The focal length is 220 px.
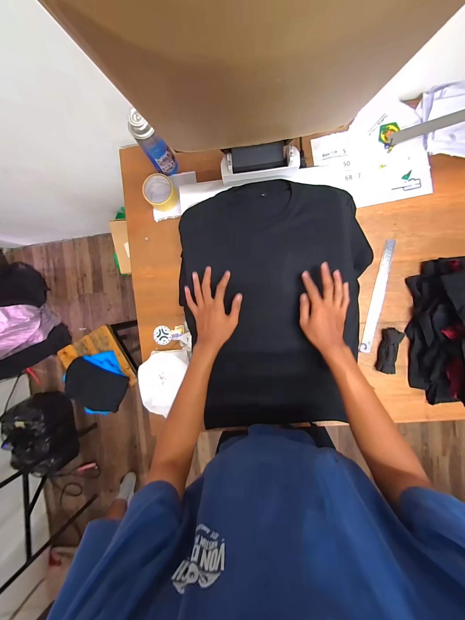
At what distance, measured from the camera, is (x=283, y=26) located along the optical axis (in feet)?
1.000

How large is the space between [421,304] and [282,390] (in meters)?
0.464

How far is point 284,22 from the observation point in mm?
301

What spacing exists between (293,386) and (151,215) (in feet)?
2.282

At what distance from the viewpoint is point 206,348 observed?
0.480 meters

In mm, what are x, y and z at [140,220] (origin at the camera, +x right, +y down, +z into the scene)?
(-279, -271, 659)

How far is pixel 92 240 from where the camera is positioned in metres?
1.531

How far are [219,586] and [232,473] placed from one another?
0.501 ft

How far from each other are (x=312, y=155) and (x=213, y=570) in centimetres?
84.6

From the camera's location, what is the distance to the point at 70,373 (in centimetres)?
95.0

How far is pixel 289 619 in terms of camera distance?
0.176 metres

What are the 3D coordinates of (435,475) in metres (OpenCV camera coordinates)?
(1.348, 1.099, 1.443)

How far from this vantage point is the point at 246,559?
0.225 m

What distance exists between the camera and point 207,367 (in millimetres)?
474

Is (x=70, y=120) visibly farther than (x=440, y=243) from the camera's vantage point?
Yes

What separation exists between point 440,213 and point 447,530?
2.349 ft

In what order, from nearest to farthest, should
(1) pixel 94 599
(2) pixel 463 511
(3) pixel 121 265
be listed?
(1) pixel 94 599, (2) pixel 463 511, (3) pixel 121 265

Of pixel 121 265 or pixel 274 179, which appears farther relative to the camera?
pixel 121 265

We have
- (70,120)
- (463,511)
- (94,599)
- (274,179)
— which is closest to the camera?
(94,599)

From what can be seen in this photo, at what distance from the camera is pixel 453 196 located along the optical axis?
1.956 ft

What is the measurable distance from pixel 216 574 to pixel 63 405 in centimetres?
169.4

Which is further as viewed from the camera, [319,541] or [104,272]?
[104,272]

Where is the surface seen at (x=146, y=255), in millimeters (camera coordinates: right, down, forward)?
(-265, -166, 667)
